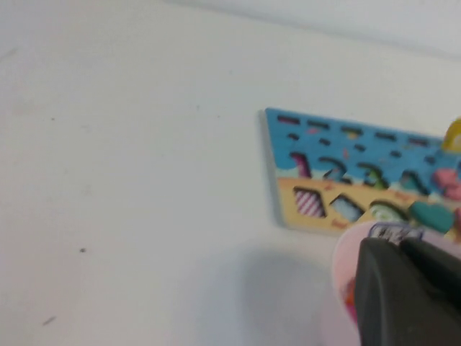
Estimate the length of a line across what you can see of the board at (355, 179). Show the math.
Actual size ≈ 14.8 cm
Edge pixels: (273, 166), (442, 194)
Apparent size = sqrt((442 - 273)^2 + (194 - 166)^2) = 171 px
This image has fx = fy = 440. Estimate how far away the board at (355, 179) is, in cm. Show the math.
Distance = focal length * actual size / apparent size = 440 * 14.8 / 171 = 38.1 cm
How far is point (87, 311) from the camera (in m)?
0.228
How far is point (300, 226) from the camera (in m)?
0.313
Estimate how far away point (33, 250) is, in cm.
25.1
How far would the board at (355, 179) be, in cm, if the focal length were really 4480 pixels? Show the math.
Distance = focal length * actual size / apparent size = 4480 * 14.8 / 171 = 387.7 cm
